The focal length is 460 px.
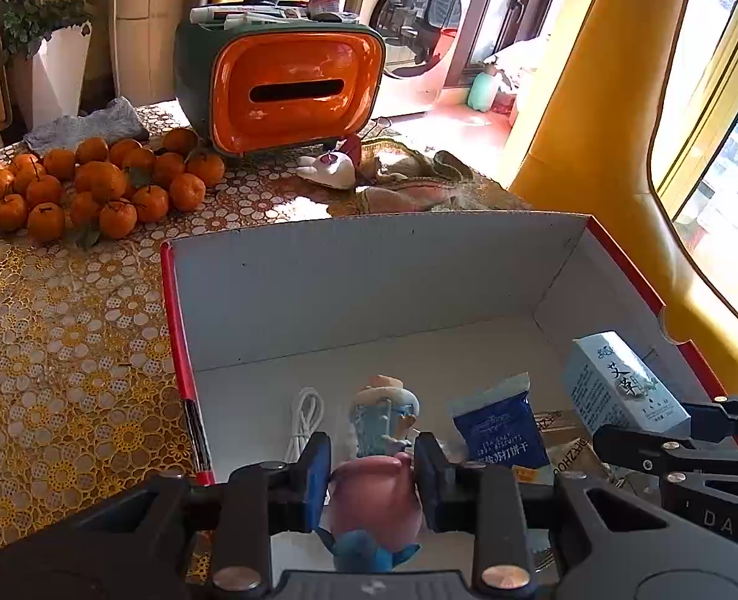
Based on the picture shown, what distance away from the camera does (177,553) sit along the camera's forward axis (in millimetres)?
69

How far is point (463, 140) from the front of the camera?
1899mm

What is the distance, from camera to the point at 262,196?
413 millimetres

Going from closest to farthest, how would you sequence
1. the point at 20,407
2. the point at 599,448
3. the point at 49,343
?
the point at 599,448 → the point at 20,407 → the point at 49,343

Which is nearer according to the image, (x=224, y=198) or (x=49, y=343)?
(x=49, y=343)

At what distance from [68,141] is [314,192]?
30.0cm

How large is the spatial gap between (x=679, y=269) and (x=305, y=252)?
0.580m

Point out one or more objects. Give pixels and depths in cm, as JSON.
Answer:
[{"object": "small figurine", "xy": [376, 477], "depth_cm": 12.3}, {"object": "blue snack packet", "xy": [498, 430], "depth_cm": 23.3}, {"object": "orange tissue holder", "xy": [285, 85], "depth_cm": 39.8}]

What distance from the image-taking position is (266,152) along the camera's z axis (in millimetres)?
438

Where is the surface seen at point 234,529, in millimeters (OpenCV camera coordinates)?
(-23, 39, 69)

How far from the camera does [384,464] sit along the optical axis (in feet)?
0.416

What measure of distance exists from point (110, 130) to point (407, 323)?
0.406m

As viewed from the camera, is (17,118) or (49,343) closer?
(49,343)

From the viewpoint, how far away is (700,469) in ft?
0.409

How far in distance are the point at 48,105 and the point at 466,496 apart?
5.428 feet

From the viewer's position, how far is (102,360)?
26.5 centimetres

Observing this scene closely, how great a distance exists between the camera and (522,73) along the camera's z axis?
212.5 centimetres

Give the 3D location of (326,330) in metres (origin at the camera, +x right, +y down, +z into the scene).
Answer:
(-0.027, 0.019, 0.288)
